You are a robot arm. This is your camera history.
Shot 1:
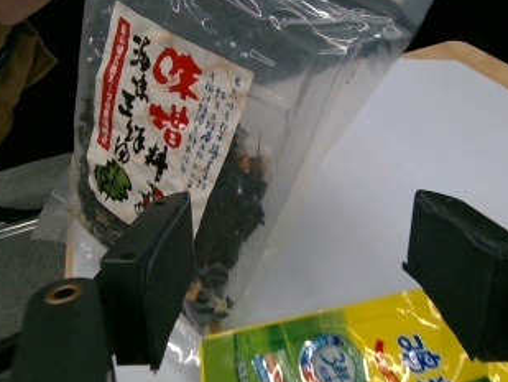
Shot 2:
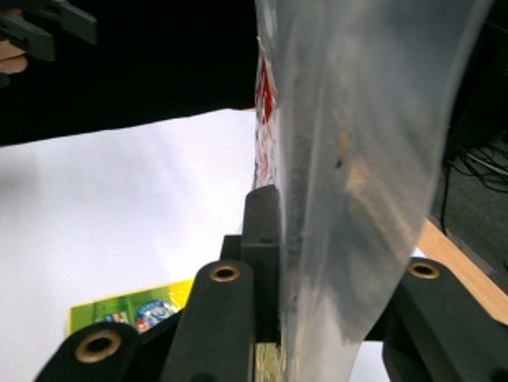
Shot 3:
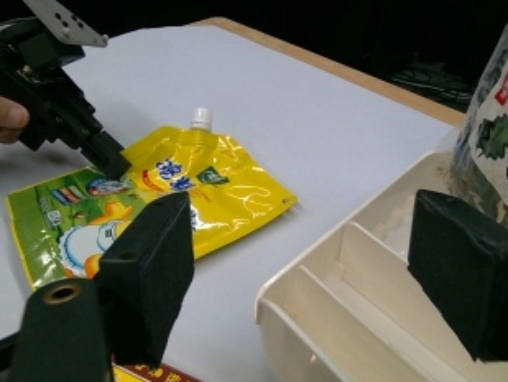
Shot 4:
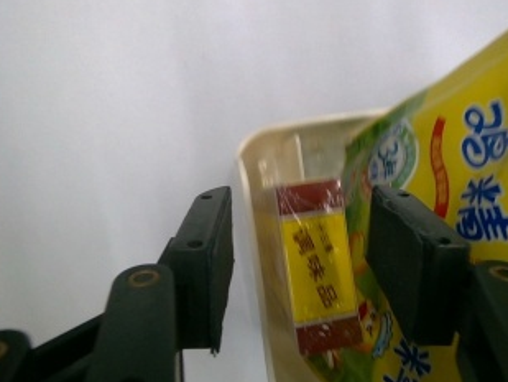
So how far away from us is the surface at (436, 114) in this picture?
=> 14.2 cm
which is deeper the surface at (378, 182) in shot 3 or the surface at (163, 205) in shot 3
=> The surface at (378, 182) in shot 3
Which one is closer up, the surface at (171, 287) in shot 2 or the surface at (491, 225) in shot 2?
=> The surface at (171, 287) in shot 2
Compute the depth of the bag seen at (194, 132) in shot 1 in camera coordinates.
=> 18.9 cm
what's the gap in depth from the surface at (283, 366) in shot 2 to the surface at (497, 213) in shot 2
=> 145.5 cm
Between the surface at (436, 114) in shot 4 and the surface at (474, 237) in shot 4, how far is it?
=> 5.4 cm
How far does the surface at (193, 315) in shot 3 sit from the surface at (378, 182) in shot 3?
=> 21.0 cm
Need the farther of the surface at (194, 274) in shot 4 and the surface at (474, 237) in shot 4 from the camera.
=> The surface at (474, 237) in shot 4
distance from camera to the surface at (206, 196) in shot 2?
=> 51.0 cm
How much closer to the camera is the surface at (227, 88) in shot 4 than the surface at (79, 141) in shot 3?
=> 6.5 cm
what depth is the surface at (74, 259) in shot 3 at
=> 25.6 cm
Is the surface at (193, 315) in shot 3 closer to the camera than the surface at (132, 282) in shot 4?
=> No
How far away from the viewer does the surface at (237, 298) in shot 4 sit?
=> 24.5 cm
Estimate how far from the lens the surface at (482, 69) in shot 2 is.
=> 137.3 cm
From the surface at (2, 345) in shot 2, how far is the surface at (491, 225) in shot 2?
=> 169.3 cm
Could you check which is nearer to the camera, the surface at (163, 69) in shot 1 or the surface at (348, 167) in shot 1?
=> The surface at (163, 69) in shot 1
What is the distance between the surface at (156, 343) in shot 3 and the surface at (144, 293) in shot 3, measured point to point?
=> 1.2 cm
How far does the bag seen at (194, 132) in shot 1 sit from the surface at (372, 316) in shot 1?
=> 16.5 cm
